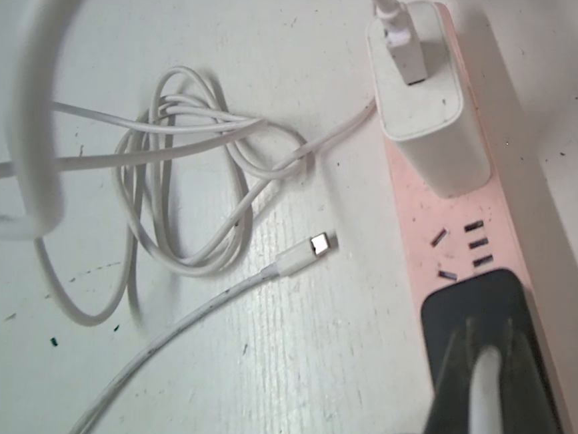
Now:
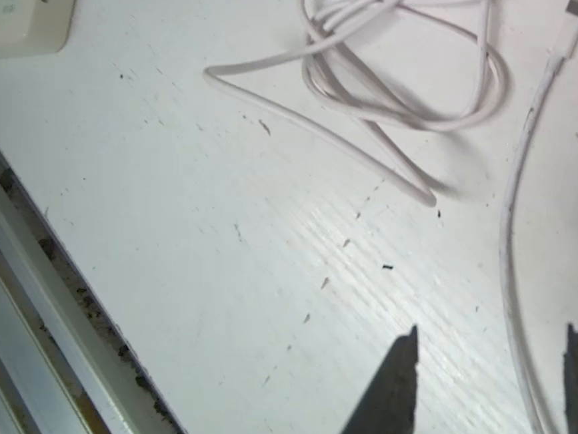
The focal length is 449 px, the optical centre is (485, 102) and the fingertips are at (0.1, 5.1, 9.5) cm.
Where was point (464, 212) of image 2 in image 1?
[133, 341]
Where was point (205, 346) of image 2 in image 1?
out of view
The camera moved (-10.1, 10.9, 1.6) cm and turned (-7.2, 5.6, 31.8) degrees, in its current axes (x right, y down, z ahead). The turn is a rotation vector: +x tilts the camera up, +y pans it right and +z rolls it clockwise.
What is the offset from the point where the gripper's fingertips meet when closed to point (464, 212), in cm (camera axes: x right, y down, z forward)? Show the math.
Match in image 1: (133, 341)
Lens distortion: small
Corrected for the turn = (133, 341) rotated by (7.2, -5.6, -31.8) degrees = (259, 442)
Shift in y = 442 - 212 = 230 px
Pixels from centre = 442 - 102 = 340 px
Depth = (focal length * move down - pixels from centre * move ahead) / shift = (449 * 10.9 - 340 * 1.6) / 230 = (4894.1 - 544) / 230 = 4350.1 / 230 = 18.9 cm
Right of the camera: about -0.9 cm
Down from the camera: about 4.3 cm
Offset = (right, down, depth) - fingertips = (-0.9, 4.3, 18.9) - (0.1, 5.1, 9.5) = (-1.0, -0.8, 9.4) cm
Would closing now pinch that exact spot? no
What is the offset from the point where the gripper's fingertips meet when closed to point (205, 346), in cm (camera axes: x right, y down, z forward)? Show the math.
Match in image 1: out of view, so can't triangulate
Depth by eye: about 20.8 cm
Right of the camera: about -13.0 cm
Down from the camera: about 10.5 cm
Offset = (right, down, depth) - fingertips = (-13.0, 10.5, 20.8) - (0.1, 5.1, 9.5) = (-13.1, 5.4, 11.3) cm
Would closing now pinch that exact spot? no
